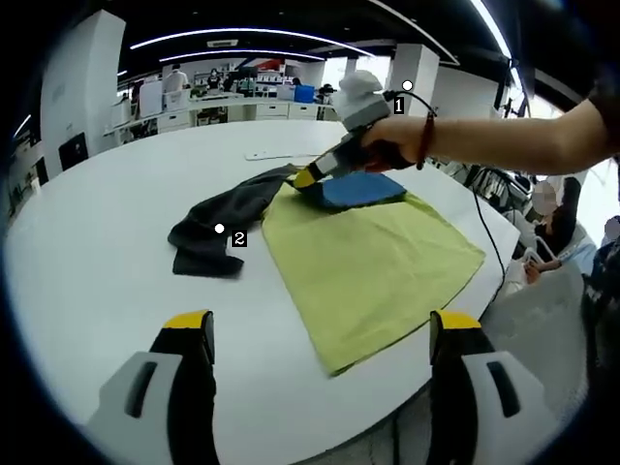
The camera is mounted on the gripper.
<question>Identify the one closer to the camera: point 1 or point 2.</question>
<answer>point 2</answer>
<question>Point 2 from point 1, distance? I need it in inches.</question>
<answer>approximately 180.3 in</answer>
